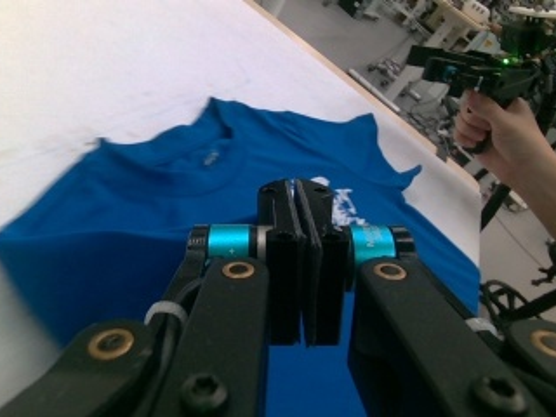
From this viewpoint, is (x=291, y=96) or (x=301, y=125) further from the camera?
(x=291, y=96)

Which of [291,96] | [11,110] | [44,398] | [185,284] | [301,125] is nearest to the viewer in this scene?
[44,398]

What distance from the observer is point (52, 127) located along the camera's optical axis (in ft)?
0.739

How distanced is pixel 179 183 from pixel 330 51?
9.090 ft

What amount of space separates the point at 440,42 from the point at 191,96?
2.788 metres

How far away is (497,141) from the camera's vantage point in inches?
16.10

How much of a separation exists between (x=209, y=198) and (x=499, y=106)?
33.2 centimetres

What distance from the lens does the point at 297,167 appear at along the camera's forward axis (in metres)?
0.334

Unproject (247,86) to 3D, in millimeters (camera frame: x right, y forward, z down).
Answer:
(-33, 398, -130)

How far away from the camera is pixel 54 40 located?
0.282 m

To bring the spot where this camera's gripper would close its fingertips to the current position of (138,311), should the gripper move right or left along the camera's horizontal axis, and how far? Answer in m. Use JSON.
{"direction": "left", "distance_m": 0.066}

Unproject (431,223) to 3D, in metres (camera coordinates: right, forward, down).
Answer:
(0.152, 0.382, 0.015)

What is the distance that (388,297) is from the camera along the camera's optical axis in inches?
2.67

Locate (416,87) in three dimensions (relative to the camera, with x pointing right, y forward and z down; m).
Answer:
(1.055, 2.940, -0.927)

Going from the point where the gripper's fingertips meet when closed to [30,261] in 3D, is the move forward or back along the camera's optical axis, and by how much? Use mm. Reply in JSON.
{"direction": "forward", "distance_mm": 44}

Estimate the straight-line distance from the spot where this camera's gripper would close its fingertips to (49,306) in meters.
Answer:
0.117

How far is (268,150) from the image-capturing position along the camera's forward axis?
32.8 centimetres

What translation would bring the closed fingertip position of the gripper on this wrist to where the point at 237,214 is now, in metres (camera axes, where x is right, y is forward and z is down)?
(-0.032, 0.143, 0.002)

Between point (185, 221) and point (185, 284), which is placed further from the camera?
point (185, 221)

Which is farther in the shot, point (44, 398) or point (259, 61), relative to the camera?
point (259, 61)

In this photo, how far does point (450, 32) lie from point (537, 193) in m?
2.640

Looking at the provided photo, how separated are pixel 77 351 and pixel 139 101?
0.877 ft

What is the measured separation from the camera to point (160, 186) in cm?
22.9

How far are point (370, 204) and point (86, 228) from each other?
251 millimetres

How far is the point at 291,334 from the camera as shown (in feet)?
0.304

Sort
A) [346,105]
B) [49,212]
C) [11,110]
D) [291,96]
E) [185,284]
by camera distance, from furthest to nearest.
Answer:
[346,105]
[291,96]
[11,110]
[49,212]
[185,284]

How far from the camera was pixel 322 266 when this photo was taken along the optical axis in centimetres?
8.8
